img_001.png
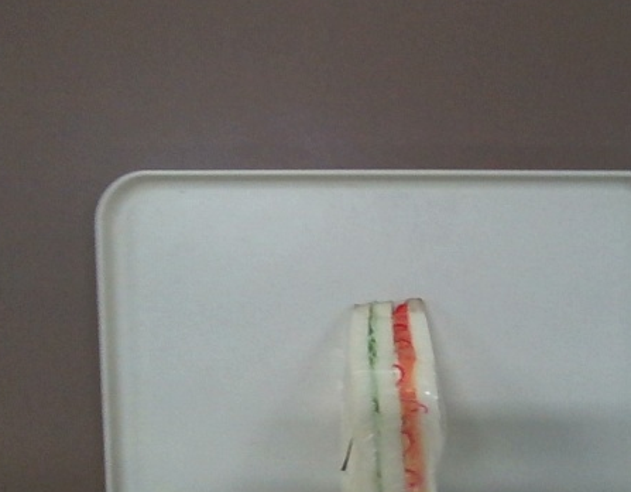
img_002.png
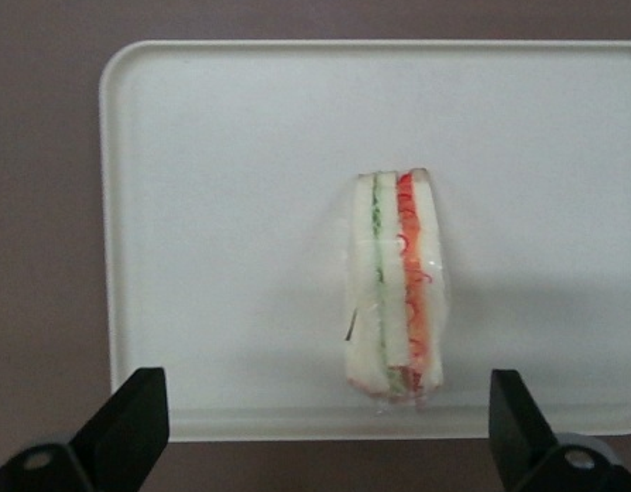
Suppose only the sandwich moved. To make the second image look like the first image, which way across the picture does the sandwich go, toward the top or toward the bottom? Toward the bottom.
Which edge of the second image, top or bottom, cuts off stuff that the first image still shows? Top.
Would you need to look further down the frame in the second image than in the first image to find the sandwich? No.
